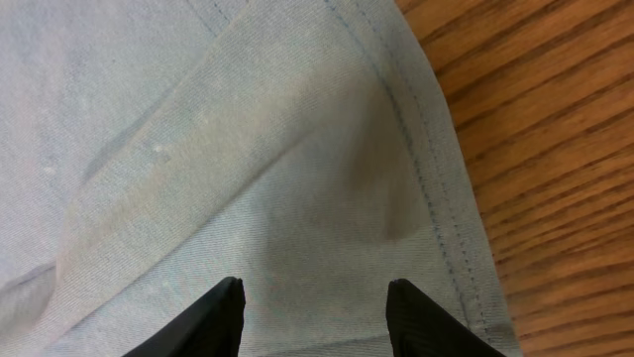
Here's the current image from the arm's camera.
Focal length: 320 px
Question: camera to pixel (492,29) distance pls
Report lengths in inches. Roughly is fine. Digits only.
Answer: 4

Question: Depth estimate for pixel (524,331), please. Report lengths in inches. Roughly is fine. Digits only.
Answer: 5

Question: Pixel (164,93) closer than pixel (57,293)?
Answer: Yes.

